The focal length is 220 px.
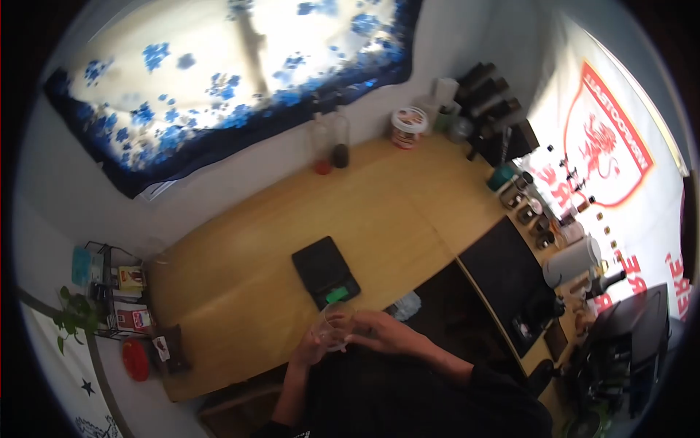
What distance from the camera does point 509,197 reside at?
71.1cm

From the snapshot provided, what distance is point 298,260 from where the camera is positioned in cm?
62.7

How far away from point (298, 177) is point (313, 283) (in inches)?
14.95

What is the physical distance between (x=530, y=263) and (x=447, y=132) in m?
0.632

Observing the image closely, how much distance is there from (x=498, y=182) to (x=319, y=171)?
2.285 ft

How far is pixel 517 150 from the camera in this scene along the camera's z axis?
0.684 m

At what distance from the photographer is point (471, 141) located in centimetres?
81.7

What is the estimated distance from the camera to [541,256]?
624 mm

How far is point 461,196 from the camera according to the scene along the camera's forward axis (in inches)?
29.83

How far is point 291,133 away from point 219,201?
0.331 metres

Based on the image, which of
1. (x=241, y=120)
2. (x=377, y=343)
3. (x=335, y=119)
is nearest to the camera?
(x=377, y=343)

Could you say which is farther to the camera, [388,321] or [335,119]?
[335,119]

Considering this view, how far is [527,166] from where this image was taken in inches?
28.55

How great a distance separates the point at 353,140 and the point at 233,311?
2.244ft

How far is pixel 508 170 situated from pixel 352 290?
2.505ft

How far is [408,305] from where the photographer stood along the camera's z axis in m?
0.785

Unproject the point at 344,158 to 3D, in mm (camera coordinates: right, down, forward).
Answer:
(-41, -247, 770)

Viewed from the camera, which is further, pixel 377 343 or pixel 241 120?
pixel 241 120

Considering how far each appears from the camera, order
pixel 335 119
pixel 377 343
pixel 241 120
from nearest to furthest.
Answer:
1. pixel 377 343
2. pixel 241 120
3. pixel 335 119

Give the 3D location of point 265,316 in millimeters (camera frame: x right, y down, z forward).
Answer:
(-261, 256, 572)

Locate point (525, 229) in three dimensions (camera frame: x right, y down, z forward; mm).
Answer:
(642, 6, 670)

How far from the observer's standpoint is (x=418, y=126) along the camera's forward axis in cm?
73.4
